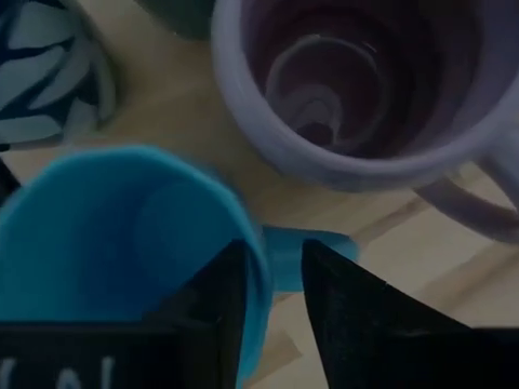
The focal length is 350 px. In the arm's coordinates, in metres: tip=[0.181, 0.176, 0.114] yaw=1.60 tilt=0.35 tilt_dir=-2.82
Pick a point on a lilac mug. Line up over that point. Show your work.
Lilac mug: pixel (387, 88)
Where the gripper would land: (283, 222)
Error right in the picture ≈ 0.055 m
Error up in the picture ≈ 0.075 m
Picture right, in the arm's axes = (cos(yaw), sin(yaw)) = (cos(1.60), sin(1.60)) = (-0.029, 1.000)
Picture up, in the arm's axes = (-sin(yaw), cos(yaw)) = (-1.000, -0.029)
Move = error right · picture right + error up · picture up = 0.055 · (-0.029, 1.000) + 0.075 · (-1.000, -0.029) = (-0.077, 0.053) m
Goal = tip + move = (0.181, 0.176) + (-0.077, 0.053) = (0.104, 0.229) m
Distance to move = √((-0.077)² + 0.053²) = 0.093 m
Already lined up (within 0.02 m)? 0.093 ≥ 0.02, so no
